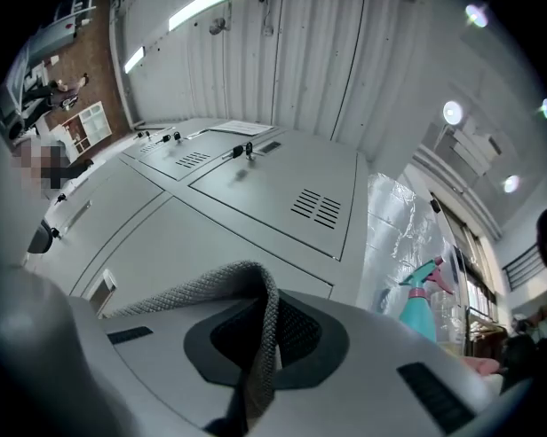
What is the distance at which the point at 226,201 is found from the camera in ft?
0.64

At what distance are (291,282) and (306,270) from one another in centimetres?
2.1

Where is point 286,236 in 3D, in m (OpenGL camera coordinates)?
(0.016, -0.022, -0.164)

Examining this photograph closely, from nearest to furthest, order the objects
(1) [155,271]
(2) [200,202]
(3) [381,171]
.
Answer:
1. (1) [155,271]
2. (2) [200,202]
3. (3) [381,171]

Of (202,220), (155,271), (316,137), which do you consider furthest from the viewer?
(316,137)

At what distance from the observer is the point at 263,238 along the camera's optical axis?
0.16 m

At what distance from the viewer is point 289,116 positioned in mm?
1324

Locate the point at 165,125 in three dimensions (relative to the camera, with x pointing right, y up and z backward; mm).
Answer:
(-2184, 1910, -1989)

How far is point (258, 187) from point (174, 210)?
137mm

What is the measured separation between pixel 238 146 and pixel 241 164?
0.04 m

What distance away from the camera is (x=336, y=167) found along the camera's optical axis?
0.965 feet

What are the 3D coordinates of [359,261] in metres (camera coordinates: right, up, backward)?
(0.109, -0.053, -0.149)

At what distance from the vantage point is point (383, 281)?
0.21 m

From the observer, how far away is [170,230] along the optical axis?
0.506ft

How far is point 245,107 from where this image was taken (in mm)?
1444

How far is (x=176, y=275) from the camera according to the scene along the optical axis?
12.0 cm

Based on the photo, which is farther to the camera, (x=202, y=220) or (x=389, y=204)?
(x=389, y=204)

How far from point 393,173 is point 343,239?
140.6 cm

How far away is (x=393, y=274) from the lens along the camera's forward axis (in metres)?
0.22

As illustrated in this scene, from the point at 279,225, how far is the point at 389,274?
265 mm

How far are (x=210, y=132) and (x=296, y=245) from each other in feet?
1.62

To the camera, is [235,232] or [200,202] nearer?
[235,232]

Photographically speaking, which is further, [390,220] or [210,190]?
[390,220]
